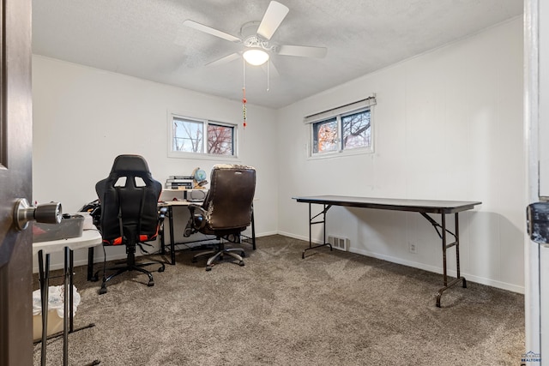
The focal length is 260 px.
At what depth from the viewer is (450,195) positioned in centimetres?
276

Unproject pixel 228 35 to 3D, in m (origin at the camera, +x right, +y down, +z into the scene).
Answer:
(-0.38, -1.22, 2.19)

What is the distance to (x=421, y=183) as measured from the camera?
3000 mm

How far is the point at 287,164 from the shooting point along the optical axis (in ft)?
16.0

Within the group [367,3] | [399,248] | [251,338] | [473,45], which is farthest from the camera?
[399,248]

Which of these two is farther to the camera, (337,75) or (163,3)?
(337,75)

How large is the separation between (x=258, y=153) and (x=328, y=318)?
3.40 metres

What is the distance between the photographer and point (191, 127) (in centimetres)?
422

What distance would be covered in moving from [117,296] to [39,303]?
2.49 ft

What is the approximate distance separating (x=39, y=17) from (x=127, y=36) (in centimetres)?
67

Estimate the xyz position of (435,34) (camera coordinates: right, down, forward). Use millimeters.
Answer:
(1576, -1454, 2592)

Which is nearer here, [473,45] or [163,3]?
[163,3]

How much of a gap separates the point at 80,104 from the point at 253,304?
315cm

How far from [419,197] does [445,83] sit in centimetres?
125

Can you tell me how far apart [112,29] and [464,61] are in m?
3.44

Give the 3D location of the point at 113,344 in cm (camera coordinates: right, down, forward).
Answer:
(-99, 100, 163)

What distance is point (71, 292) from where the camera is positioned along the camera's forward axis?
5.52ft

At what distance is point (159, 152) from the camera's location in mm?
3824

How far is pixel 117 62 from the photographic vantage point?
3.15 m

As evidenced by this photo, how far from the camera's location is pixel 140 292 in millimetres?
2381

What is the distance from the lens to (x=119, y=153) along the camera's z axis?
3.51 meters

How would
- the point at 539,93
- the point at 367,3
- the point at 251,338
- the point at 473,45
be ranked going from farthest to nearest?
the point at 473,45 > the point at 367,3 > the point at 251,338 > the point at 539,93

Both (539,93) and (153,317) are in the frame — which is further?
(153,317)
